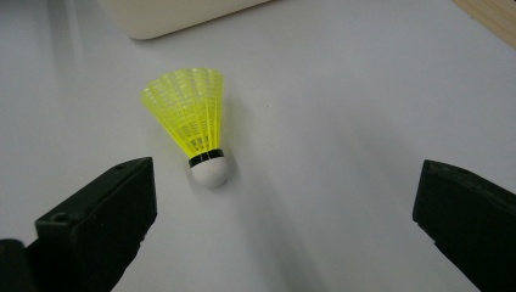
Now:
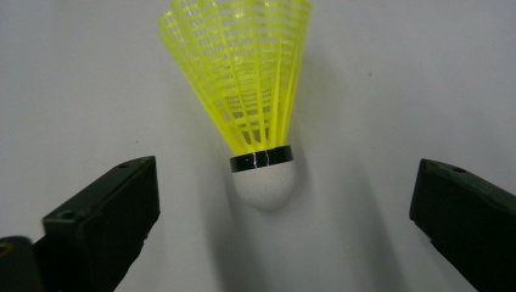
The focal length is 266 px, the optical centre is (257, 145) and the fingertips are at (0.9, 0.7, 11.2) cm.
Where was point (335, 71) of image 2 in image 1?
[247, 107]
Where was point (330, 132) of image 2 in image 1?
[247, 141]
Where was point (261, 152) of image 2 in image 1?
[205, 153]
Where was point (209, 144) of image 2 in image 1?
[176, 159]
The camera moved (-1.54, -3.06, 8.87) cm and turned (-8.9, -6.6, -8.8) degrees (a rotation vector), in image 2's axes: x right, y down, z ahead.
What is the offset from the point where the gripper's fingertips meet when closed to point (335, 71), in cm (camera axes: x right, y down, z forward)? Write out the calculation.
Same point in image 1: (247, 107)
Lens distortion: small
Corrected for the turn = (247, 107) rotated by (8.9, 6.6, 8.8) degrees = (287, 65)
Shift in x = 287 − 335 = -48 px
Pixels from centre = 287 − 257 = 30 px
Depth = (focal length × move right − pixels from centre × move ahead) ÷ shift = (266 × (-1.54) − 30 × 8.87) ÷ (-48) = (-409.64 − 266.1) ÷ (-48) = -675.74 ÷ (-48) = 14.1 cm
Right of the camera = (x − centre x) × depth ÷ focal length = (335 − 257) × 14.1 ÷ 266 = 4.1 cm
Down from the camera = (y − centre y) × depth ÷ focal length = (71 − 145) × 14.1 ÷ 266 = -3.9 cm
Offset = (right, down, depth) − fingertips = (4.1, -3.9, 14.1) − (0.9, 0.7, 11.2) = (3.2, -4.6, 2.9) cm
Between the fingers? no
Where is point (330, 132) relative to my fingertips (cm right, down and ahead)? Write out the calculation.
Same point in image 1: (247, 141)
Lens distortion: small
Corrected for the turn = (247, 141) rotated by (8.9, 6.6, 8.8) degrees = (282, 100)
Shift in x = 282 − 330 = -48 px
Pixels from centre = 282 − 257 = 25 px
Depth = (focal length × move right − pixels from centre × move ahead) ÷ shift = (266 × (-1.54) − 25 × 8.87) ÷ (-48) = (-409.64 − 221.75) ÷ (-48) = -631.39 ÷ (-48) = 13.2 cm
Right of the camera = (x − centre x) × depth ÷ focal length = (330 − 257) × 13.2 ÷ 266 = 3.6 cm
Down from the camera = (y − centre y) × depth ÷ focal length = (132 − 145) × 13.2 ÷ 266 = -0.6 cm
Offset = (right, down, depth) − fingertips = (3.6, -0.6, 13.2) − (0.9, 0.7, 11.2) = (2.7, -1.3, 2.0) cm
Between the fingers? no
